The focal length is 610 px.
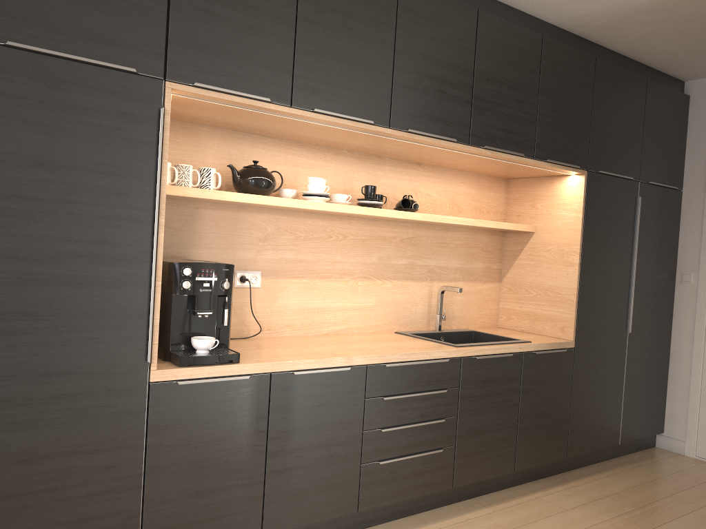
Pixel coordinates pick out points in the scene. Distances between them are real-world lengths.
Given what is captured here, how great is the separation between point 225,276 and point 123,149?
65cm

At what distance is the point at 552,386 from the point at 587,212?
3.55 feet

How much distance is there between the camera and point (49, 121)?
1.98 meters

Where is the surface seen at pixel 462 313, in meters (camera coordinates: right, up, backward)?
(0.72, -0.32, -4.02)

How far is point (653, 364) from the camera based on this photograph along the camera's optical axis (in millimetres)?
4350

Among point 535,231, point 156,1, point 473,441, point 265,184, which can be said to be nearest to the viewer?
point 156,1

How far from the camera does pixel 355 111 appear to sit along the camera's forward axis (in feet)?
8.81

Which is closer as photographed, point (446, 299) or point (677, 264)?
point (446, 299)

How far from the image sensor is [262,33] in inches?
94.5

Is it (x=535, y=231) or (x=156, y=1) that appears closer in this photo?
(x=156, y=1)

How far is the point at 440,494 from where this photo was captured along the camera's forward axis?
3.22 m

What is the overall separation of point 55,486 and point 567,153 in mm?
3080

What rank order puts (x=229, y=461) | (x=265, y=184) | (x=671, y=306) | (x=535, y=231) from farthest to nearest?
(x=671, y=306)
(x=535, y=231)
(x=265, y=184)
(x=229, y=461)

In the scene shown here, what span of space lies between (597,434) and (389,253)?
1845 mm

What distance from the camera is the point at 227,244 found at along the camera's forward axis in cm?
300

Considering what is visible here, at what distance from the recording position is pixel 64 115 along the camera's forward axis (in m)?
2.00

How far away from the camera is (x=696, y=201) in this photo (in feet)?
14.4

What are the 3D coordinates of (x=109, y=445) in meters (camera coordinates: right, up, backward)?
(-0.85, -0.64, -2.15)

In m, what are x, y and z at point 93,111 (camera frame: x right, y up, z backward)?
(-0.87, 0.51, -2.05)

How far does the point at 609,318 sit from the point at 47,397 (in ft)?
10.9

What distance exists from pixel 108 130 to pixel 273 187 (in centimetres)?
93

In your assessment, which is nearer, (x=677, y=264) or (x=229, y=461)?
(x=229, y=461)

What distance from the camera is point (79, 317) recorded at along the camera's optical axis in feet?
6.78
